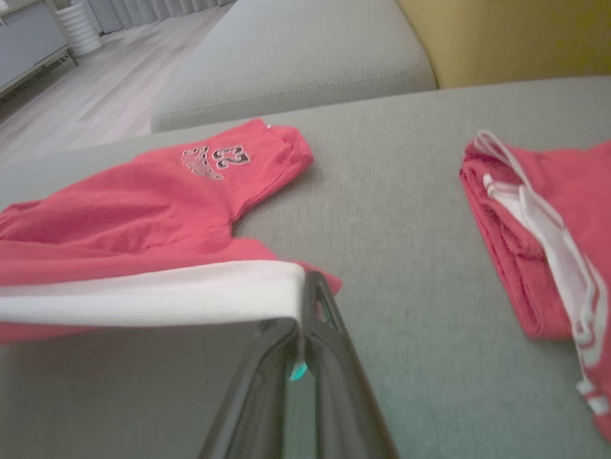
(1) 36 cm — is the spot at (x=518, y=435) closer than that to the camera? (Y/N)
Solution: Y.
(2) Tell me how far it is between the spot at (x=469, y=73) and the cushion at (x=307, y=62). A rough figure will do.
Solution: About 27 cm apart.
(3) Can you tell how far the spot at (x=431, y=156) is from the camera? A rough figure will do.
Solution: It's 29 cm away.
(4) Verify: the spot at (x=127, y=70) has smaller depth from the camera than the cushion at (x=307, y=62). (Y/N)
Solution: N.
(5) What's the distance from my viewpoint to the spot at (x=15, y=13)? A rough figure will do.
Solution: Close to 213 cm.
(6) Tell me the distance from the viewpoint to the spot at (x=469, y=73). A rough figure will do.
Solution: About 51 cm from the camera.
